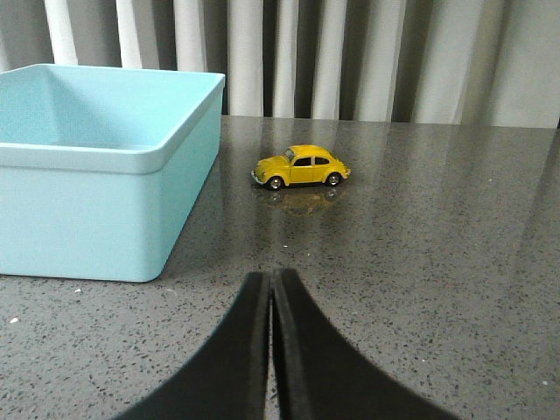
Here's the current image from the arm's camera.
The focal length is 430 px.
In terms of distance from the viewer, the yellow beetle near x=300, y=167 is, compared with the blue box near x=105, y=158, farther.
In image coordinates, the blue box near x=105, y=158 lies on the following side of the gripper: left.
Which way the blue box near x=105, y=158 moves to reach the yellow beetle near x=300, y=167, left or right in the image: right.
